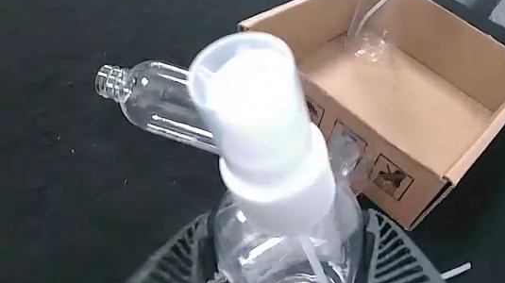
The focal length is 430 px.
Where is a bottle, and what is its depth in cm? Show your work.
Position in the image: (149, 91)
Edges: (150, 132), (171, 66)
Apparent span = √((171 − 150)² + (132 − 66)²) = 69 px
True span ≈ 3.9 cm
Distance from the camera = focal length × true span ÷ apparent span = 430 × 3.9 ÷ 69 = 24.3 cm
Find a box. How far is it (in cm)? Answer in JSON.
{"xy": [427, 108], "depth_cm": 32.3}
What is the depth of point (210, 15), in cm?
33.1
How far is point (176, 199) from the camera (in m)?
0.232
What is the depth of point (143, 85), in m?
0.231
